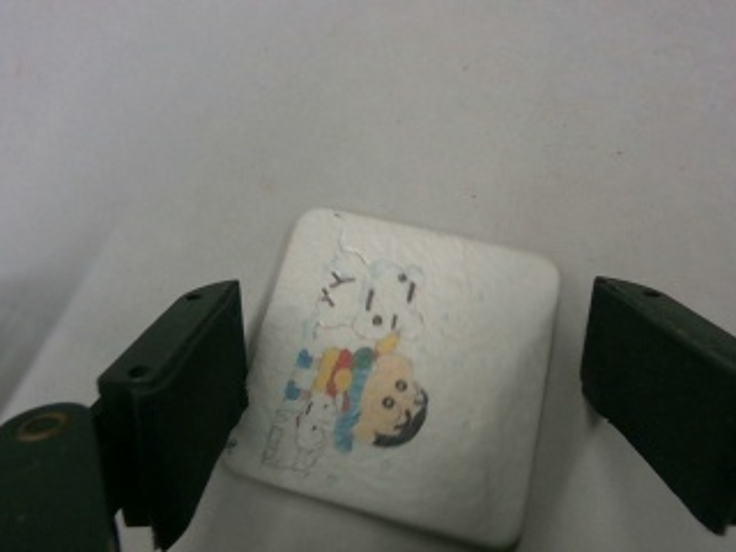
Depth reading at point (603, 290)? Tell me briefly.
The range from the camera to point (603, 290) is 0.085 metres.

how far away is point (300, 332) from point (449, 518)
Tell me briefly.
Point (449, 518) and point (300, 332) are 0.049 metres apart.

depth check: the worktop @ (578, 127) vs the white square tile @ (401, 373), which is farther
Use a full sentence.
Looking at the worktop @ (578, 127) and the white square tile @ (401, 373), the one further back is the worktop.

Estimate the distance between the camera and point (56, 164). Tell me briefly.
The photo places point (56, 164) at a depth of 0.126 metres.

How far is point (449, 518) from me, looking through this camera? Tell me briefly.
From the lens, point (449, 518) is about 0.098 metres away.

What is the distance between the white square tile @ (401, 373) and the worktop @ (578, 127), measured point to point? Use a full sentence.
Between the white square tile @ (401, 373) and the worktop @ (578, 127), the distance is 0.078 metres.

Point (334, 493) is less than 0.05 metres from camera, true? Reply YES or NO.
NO

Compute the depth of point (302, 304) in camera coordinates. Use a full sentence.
In this image, the depth of point (302, 304) is roughly 0.113 metres.

